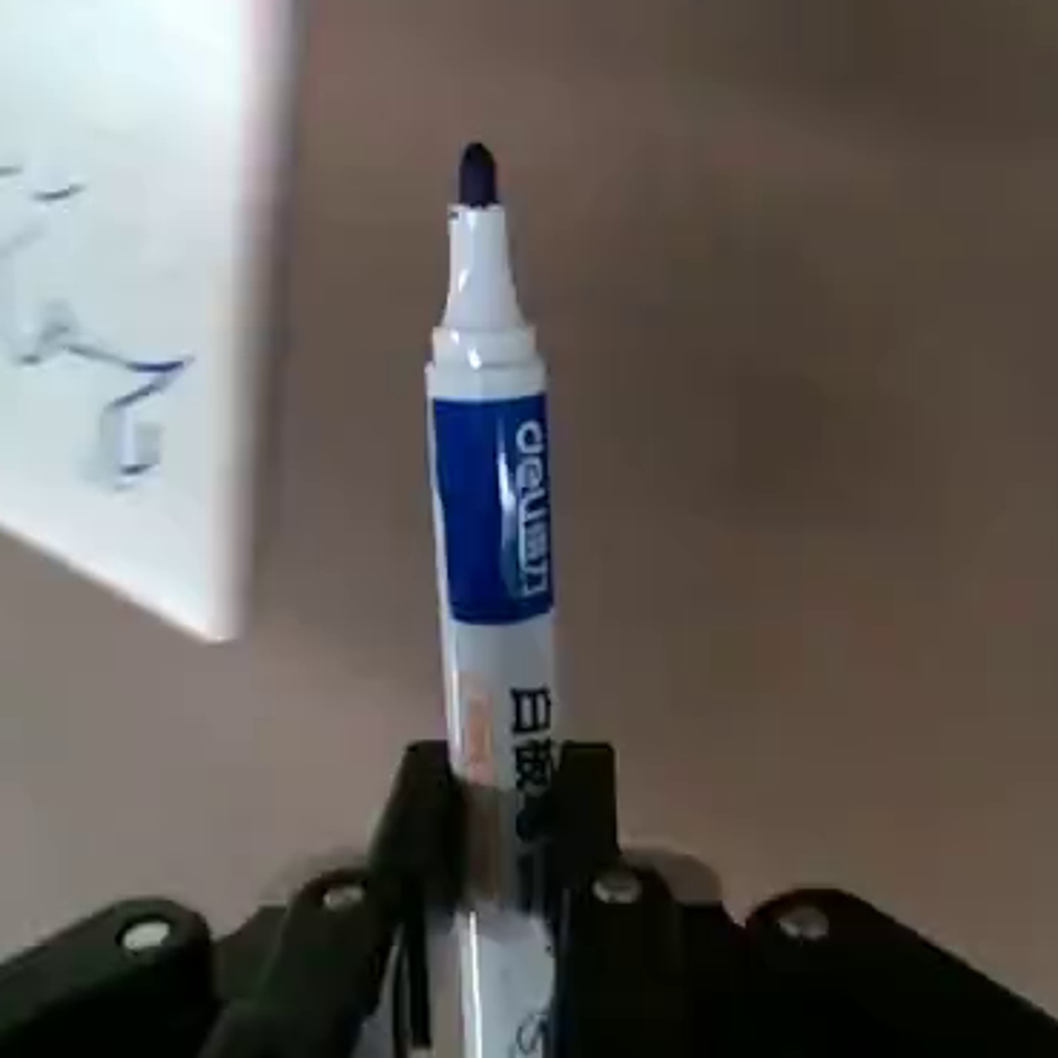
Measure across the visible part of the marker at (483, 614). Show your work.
Physical size ≈ 1.3 cm
Edges: (444, 616), (553, 611)
Size in the image = √((553 - 444)² + (616 - 611)²) = 109 px
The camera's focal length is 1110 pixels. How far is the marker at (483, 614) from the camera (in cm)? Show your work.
Depth = focal length × physical size / size in the image = 1110 × 1.3 / 109 = 13.2 cm
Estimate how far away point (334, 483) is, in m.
0.303
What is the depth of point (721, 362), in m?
0.232
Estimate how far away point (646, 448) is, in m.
0.249
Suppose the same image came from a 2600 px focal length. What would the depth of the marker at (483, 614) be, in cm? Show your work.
Depth = focal length × physical size / size in the image = 2600 × 1.3 / 109 = 31.0 cm
